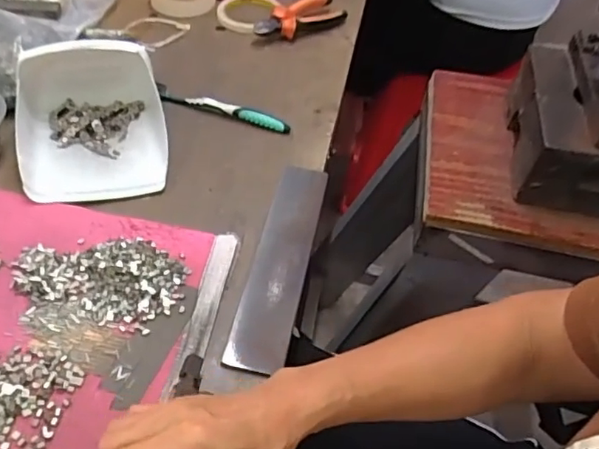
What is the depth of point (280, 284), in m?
0.517
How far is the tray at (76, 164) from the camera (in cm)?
58.0
